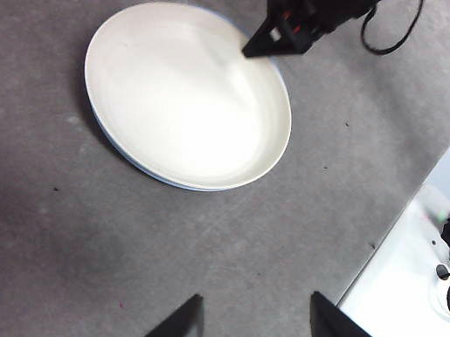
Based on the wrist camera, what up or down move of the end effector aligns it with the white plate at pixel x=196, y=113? Up: 21 millimetres.
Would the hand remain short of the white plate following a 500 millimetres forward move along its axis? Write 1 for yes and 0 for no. 0
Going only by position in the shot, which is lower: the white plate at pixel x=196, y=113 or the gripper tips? The gripper tips.
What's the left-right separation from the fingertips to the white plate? Left: 65 millimetres.
